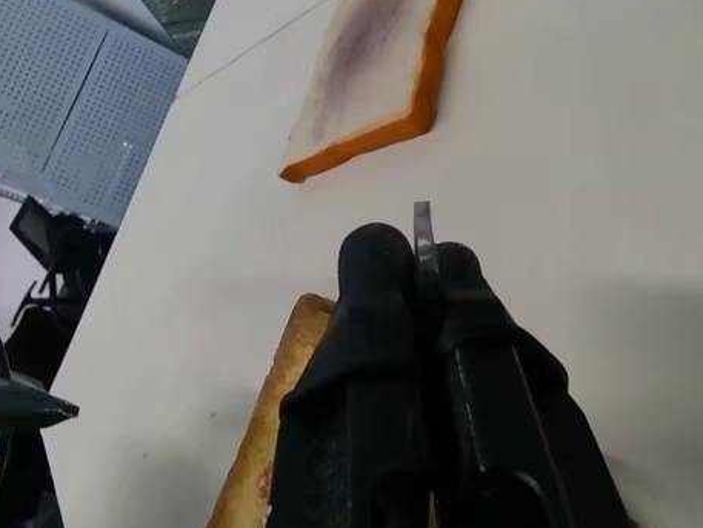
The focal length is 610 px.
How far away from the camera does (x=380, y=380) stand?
64 mm

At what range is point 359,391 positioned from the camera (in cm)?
6.3

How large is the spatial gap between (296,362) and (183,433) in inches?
5.22

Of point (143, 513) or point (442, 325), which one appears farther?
point (143, 513)

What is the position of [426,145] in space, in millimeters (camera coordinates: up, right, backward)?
(44, 28, -222)

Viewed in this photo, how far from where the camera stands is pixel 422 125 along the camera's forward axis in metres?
0.223

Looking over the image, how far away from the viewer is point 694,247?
126mm

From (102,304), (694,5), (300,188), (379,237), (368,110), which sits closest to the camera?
(379,237)

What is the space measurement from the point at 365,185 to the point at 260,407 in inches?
3.84

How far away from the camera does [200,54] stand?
0.633m

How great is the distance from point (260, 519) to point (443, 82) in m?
0.166

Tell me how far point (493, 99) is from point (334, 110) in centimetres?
9.5

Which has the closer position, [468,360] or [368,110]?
[468,360]

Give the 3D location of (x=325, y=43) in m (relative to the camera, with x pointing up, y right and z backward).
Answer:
(0.118, -0.014, -0.316)

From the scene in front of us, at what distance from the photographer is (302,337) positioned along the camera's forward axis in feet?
0.669

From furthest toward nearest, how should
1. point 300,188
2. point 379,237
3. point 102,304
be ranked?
1. point 102,304
2. point 300,188
3. point 379,237

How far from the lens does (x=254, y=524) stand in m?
0.191

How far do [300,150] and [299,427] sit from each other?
0.240 metres

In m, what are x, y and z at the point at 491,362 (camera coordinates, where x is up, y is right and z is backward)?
(-0.011, 0.015, -0.067)

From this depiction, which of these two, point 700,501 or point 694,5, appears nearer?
point 700,501

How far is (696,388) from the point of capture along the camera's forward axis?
0.116 m

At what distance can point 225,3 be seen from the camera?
2.050ft

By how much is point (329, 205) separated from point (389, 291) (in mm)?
193
